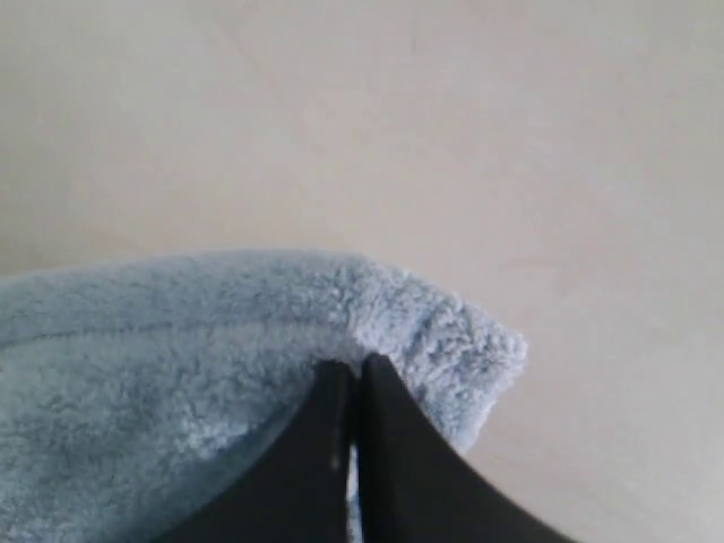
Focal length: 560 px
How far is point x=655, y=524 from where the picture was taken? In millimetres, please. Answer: It's 226 millimetres away.
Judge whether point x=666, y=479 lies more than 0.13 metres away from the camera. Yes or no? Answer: Yes.
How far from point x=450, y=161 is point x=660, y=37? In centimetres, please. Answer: Best guess: 9.5 centimetres.
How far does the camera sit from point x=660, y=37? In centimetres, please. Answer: I'd estimate 21.3 centimetres.
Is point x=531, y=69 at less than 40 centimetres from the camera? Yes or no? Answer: Yes.
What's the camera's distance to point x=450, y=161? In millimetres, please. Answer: The camera is 202 millimetres from point x=450, y=161.
